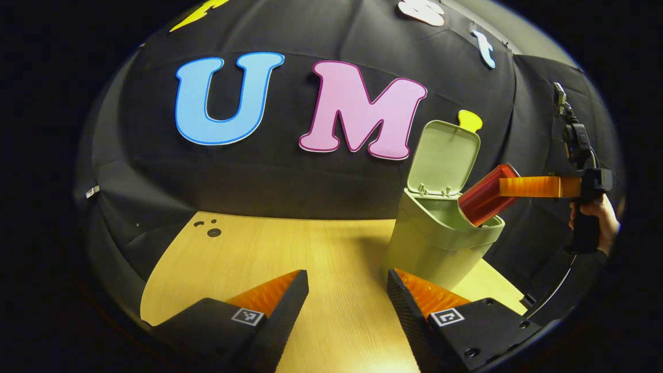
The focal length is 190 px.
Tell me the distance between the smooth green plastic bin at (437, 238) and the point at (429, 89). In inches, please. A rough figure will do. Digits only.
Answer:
21
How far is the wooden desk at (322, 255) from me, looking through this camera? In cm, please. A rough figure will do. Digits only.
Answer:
54
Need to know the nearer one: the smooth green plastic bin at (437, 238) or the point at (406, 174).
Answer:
smooth green plastic bin at (437, 238)
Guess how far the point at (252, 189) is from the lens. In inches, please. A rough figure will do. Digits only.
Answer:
24
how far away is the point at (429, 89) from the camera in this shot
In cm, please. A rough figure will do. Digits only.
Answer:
48
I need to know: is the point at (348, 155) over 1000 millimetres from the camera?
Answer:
no
